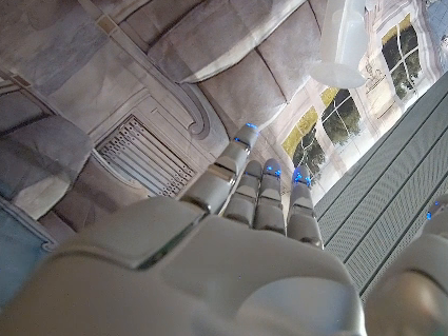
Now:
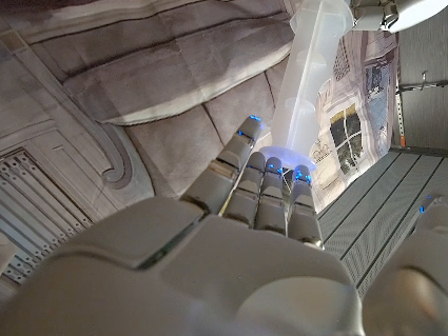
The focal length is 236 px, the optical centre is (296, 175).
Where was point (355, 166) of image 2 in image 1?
[413, 89]
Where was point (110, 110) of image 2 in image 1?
[184, 70]
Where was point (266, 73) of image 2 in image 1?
[309, 0]
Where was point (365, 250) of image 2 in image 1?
[426, 178]
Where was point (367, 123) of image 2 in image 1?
[425, 35]
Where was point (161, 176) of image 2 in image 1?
[233, 123]
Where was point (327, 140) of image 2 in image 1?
[379, 64]
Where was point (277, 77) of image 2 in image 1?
[321, 2]
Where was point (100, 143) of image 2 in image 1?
[182, 102]
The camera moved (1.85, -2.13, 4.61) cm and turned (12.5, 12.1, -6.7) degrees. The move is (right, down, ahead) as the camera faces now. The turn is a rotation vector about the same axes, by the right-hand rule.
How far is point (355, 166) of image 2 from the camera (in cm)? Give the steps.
In image 1: (413, 89)
Lens distortion: small, but non-square pixels can throw off triangulation
Estimated depth ≈ 103.5 cm
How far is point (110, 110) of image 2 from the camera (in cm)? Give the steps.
In image 1: (184, 70)
Lens distortion: small, but non-square pixels can throw off triangulation
Estimated depth ≈ 42.8 cm
